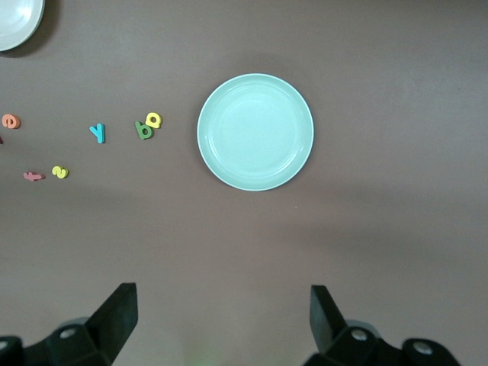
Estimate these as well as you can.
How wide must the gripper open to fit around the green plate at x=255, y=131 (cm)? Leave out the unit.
19.6
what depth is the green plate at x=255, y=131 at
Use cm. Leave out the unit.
51.6
